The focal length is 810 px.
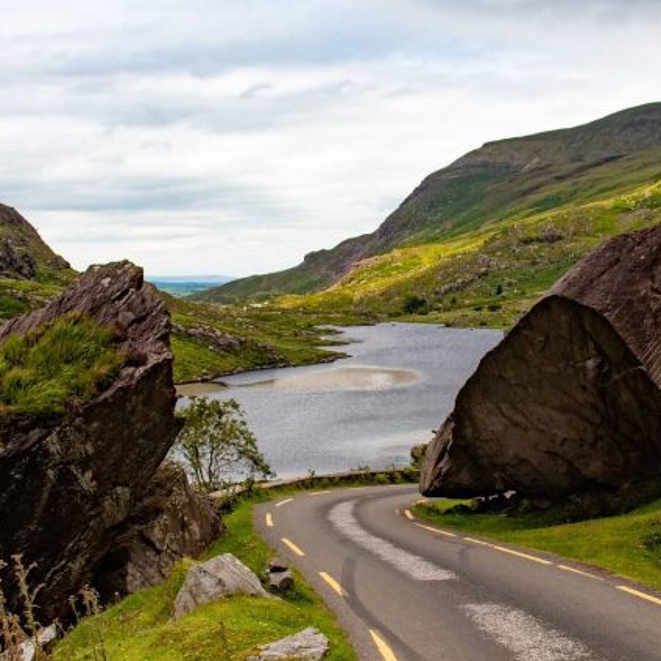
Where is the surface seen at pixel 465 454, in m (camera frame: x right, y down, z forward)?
(5.90, 5.43, 35.04)

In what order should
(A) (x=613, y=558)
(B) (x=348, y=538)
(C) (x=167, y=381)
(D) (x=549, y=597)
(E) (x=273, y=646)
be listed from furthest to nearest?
(B) (x=348, y=538)
(C) (x=167, y=381)
(A) (x=613, y=558)
(D) (x=549, y=597)
(E) (x=273, y=646)

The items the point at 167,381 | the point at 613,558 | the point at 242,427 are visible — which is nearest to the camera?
the point at 613,558

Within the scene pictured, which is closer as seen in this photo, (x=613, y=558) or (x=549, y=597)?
(x=549, y=597)

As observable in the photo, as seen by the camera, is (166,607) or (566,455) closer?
(166,607)

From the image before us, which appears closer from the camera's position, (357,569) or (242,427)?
(357,569)

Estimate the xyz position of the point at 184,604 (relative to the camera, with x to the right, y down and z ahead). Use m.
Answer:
(-3.53, 6.64, 19.56)

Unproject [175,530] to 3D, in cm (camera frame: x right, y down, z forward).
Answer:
(-604, 783, 3162)

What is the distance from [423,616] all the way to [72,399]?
12597 mm

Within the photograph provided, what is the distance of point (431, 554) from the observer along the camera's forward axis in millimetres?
27016

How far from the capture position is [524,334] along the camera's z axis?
99.0 ft

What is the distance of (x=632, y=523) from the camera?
24491 millimetres

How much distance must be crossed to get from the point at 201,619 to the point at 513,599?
716 cm

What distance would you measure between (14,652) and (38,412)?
460 inches

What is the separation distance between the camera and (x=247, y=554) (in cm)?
3156

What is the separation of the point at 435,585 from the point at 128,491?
1127cm

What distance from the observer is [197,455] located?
58.8 metres

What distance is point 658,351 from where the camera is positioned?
27124mm

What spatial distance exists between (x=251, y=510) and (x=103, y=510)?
20.9 metres

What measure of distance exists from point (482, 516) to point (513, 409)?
692 centimetres

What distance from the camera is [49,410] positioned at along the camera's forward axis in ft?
79.3

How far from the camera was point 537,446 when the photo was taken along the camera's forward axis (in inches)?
1253

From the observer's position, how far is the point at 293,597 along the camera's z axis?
20.8 m
